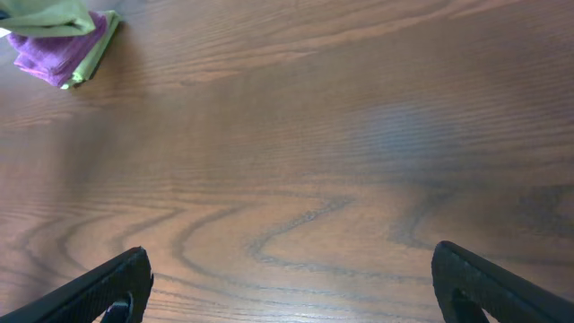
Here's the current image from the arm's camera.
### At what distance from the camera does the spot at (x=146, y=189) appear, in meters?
around 0.372 m

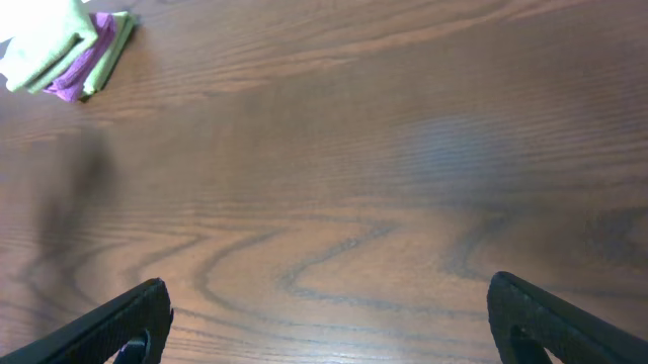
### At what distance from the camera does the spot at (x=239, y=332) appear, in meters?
around 0.285 m

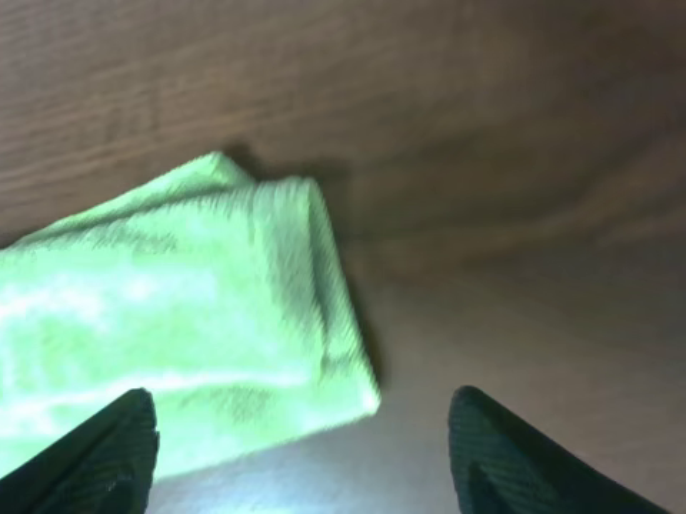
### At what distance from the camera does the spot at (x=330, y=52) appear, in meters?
around 0.199 m

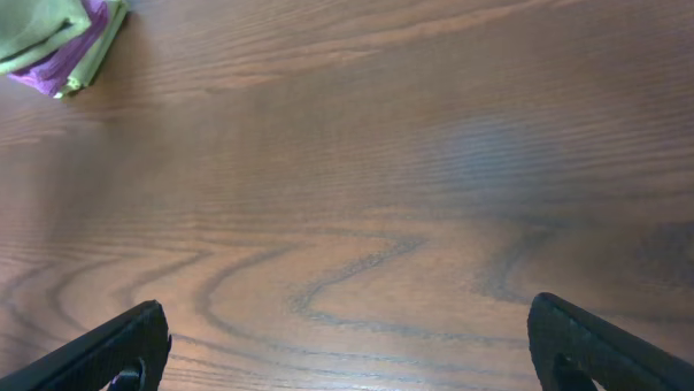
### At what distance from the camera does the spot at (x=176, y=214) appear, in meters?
around 0.368 m

